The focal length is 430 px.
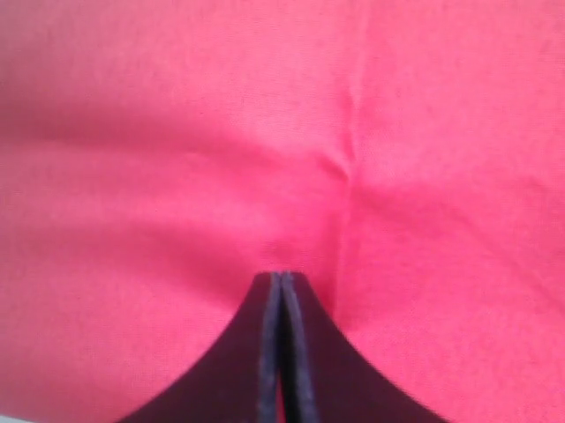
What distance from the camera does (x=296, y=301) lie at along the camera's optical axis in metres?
0.099

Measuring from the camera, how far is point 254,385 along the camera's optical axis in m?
0.068

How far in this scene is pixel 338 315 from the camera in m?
0.137

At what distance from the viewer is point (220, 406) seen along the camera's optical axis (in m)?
0.061

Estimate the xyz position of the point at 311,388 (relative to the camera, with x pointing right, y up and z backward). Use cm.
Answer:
(0.5, -3.0, -6.8)

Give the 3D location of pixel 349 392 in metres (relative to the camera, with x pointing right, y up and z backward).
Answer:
(0.010, -0.031, -0.067)

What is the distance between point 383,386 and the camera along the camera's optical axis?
0.226ft

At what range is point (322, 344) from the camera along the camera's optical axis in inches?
3.23

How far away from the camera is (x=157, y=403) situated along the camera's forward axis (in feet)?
0.205

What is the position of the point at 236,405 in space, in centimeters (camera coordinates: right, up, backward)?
(-0.6, -3.0, -6.2)

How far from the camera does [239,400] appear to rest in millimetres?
63

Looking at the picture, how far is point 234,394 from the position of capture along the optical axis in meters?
0.065
